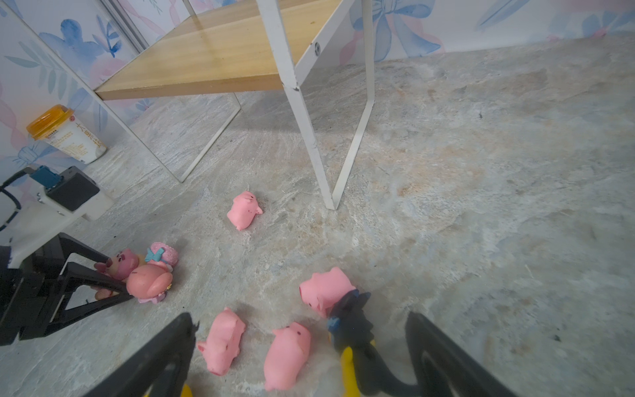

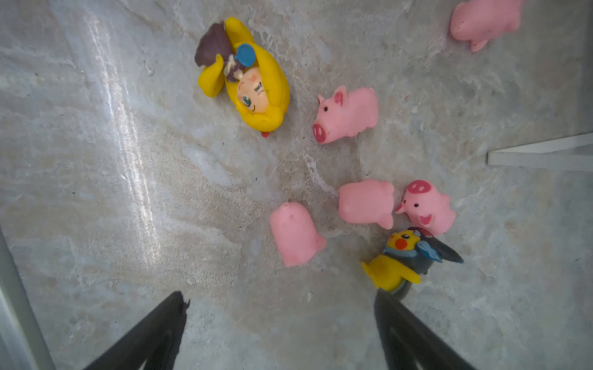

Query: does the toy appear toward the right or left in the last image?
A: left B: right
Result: B
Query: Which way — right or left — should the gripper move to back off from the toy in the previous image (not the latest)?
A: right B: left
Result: A
